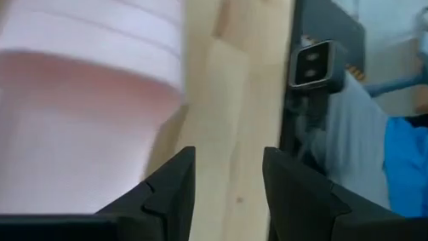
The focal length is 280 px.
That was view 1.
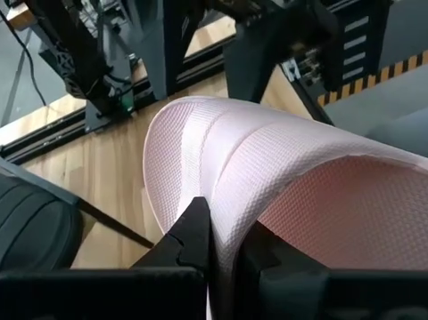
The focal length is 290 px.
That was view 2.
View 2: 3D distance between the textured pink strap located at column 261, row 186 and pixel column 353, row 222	6.7 centimetres.
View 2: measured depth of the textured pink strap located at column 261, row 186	7.7 centimetres.
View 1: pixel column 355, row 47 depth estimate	207.9 centimetres.
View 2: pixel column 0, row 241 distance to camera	27.8 centimetres.
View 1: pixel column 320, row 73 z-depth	26.3 centimetres.
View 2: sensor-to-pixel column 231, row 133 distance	10.5 centimetres.
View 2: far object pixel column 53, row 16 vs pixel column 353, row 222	Pixel column 53, row 16.
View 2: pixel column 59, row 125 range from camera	67.4 centimetres.
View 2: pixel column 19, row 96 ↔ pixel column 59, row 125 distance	263.2 centimetres.
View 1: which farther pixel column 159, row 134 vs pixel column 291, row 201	Pixel column 159, row 134.
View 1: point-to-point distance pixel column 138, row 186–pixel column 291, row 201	4.3 centimetres.
